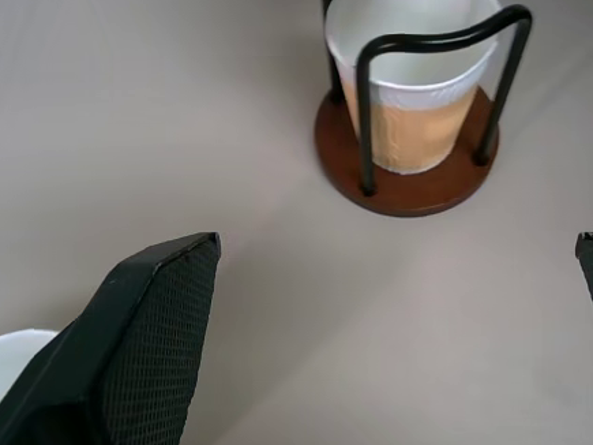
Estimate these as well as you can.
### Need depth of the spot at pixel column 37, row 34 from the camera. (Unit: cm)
38.6

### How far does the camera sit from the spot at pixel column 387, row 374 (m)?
0.262

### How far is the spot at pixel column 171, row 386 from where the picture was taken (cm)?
8.0

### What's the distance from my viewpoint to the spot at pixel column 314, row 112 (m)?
0.325

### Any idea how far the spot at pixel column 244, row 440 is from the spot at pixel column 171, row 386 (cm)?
19.6

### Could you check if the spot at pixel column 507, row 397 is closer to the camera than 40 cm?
yes

